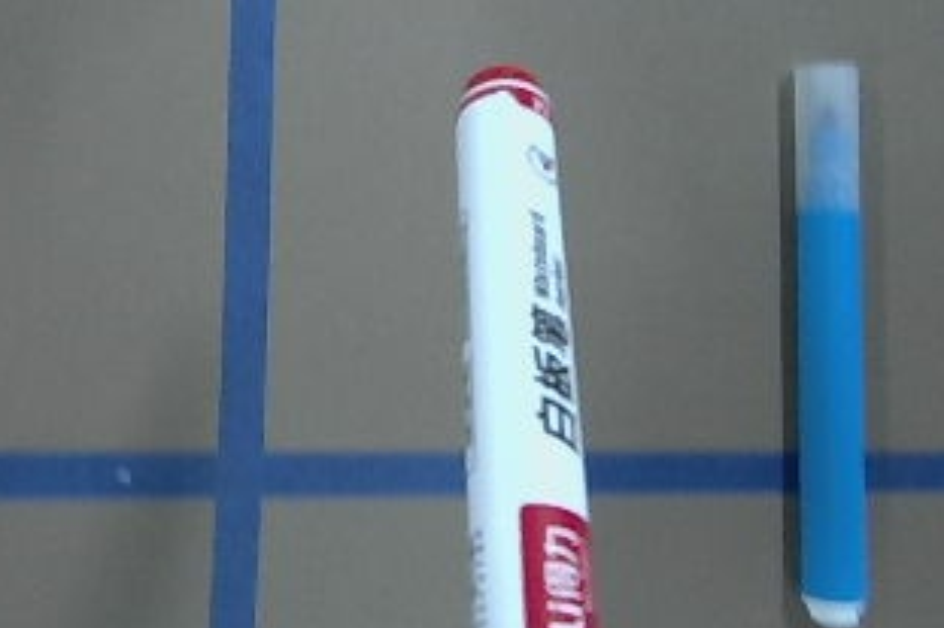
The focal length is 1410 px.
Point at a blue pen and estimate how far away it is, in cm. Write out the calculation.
Position in the image: (833, 538)
Edges: (825, 64), (834, 626)
Apparent size = √((834 - 825)² + (626 - 64)²) = 562 px
True size ≈ 13.5 cm
Depth = focal length × true size / apparent size = 1410 × 13.5 / 562 = 33.9 cm
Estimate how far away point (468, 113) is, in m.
0.205
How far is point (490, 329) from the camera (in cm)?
18.1
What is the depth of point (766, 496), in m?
0.347
